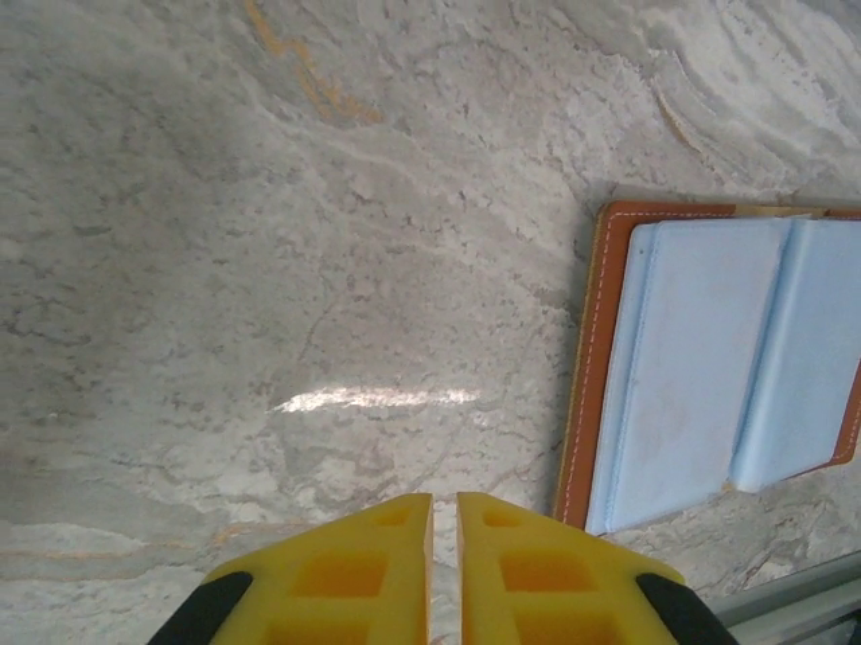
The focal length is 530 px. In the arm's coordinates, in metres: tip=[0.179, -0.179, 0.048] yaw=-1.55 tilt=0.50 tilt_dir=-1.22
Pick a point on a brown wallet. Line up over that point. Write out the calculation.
Brown wallet: pixel (620, 215)
Going straight down, the gripper lands at: (370, 430)
Offset right in the image ≈ 0.064 m
Offset up in the image ≈ 0.048 m
Image right, in the arm's axes = (cos(yaw), sin(yaw)) = (cos(-1.55), sin(-1.55)) = (0.021, -1.000)
Image up, in the arm's axes = (-sin(yaw), cos(yaw)) = (1.000, 0.021)
Move = offset right × image right + offset up × image up = 0.064 × (0.021, -1.000) + 0.048 × (1.000, 0.021) = (0.049, -0.063) m
New position = tip + move = (0.179, -0.179) + (0.049, -0.063) = (0.228, -0.242) m
Length of the move = √(0.049² + (-0.063)²) = 0.080 m
Lined up already (within 0.02 m)? 0.080 ≥ 0.02, so no
